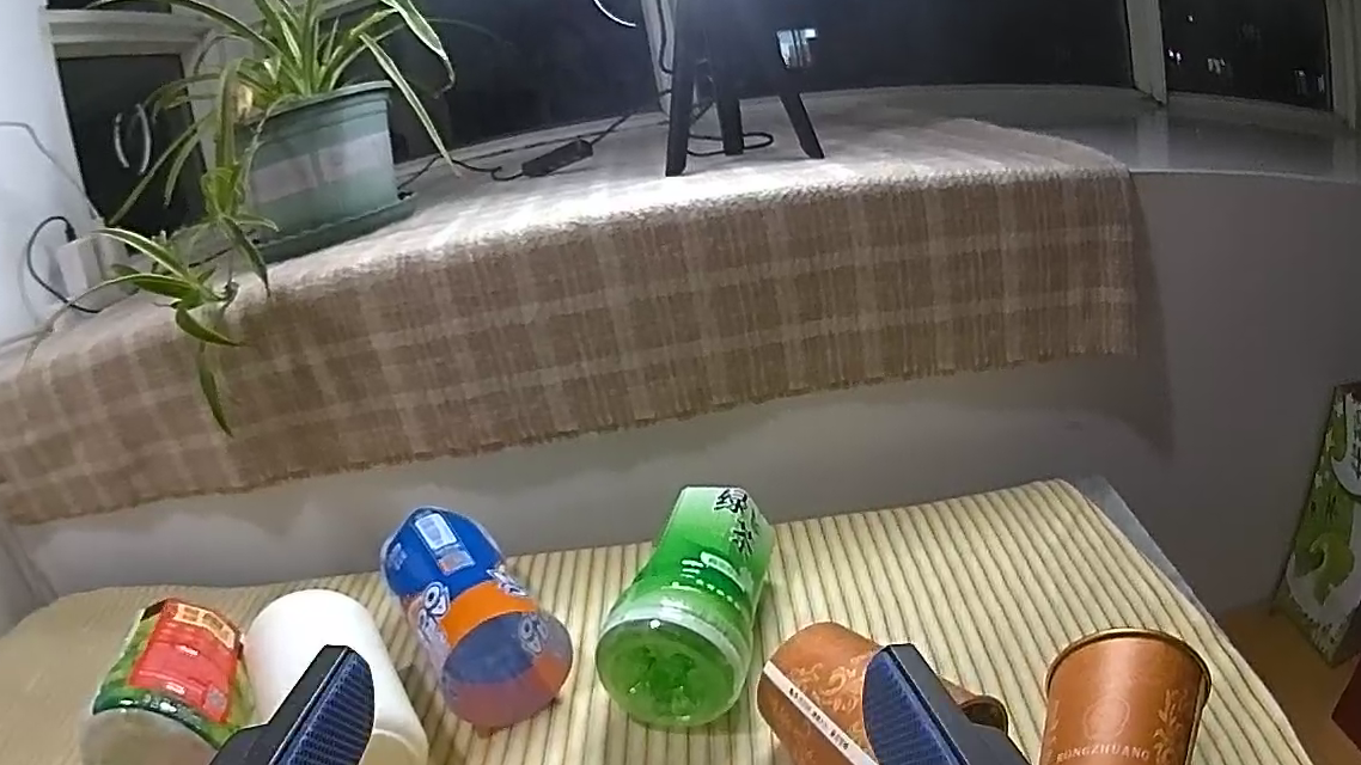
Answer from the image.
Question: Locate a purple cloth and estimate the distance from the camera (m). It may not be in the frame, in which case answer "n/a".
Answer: n/a

Question: Find a green cup. Give the pixel, then the depth in m. It may not be in the frame, in which case answer "n/a".
Answer: (688, 612), 0.29 m

Question: Locate a blue-orange cup with one point. It may not be in the frame, in which case answer "n/a".
Answer: (477, 630)

Question: Give the pixel coordinates of an orange cup. It may not be in the frame, in which case answer "n/a".
Answer: (829, 729)

Question: Point to a red-green cup, then give the depth in m. It may not be in the frame, in which case answer "n/a".
Answer: (166, 695), 0.26 m

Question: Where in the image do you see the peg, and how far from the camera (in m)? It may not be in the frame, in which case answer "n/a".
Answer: n/a

